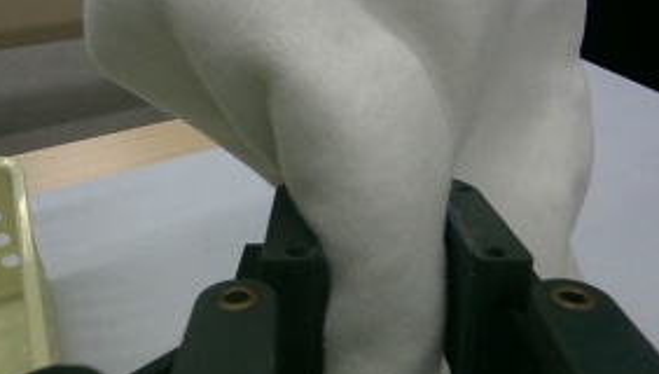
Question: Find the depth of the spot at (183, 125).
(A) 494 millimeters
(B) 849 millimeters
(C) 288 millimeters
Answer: A

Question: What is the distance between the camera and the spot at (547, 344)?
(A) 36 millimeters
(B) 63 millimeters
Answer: B

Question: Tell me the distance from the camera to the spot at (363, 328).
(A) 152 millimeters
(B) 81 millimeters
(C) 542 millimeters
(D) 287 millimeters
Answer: B

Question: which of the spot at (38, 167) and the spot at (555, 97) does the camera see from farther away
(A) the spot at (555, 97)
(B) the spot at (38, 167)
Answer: B

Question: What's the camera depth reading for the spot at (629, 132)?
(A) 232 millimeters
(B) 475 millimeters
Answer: B

